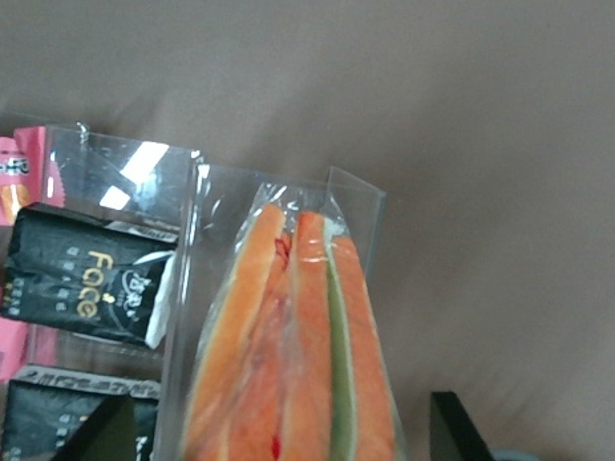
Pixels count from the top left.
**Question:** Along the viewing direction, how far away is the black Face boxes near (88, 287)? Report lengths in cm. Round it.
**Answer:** 24 cm

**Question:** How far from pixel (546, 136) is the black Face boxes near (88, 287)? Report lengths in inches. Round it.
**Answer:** 12 in

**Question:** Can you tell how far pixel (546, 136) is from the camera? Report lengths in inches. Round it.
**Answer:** 14 in

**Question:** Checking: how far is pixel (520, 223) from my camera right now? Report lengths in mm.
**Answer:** 370 mm

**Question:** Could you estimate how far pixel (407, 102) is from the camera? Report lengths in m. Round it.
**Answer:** 0.35 m

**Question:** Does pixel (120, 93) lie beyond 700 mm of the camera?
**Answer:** No

